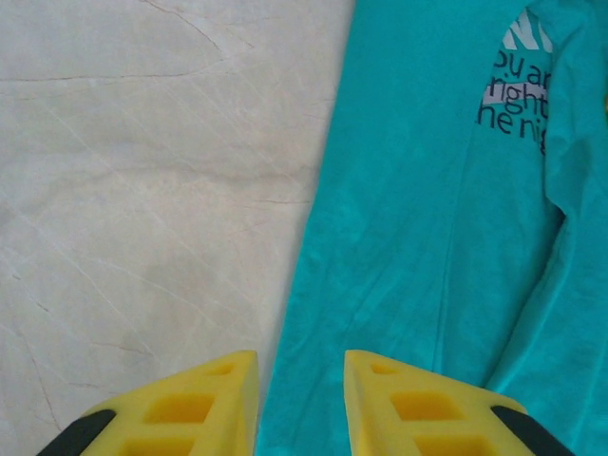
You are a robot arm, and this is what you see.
the teal tee @ (427, 238) sideways correction: right by 70 millimeters
jaw tips to the teal tee @ (427, 238) forward along the gripper's axis: 112 millimeters
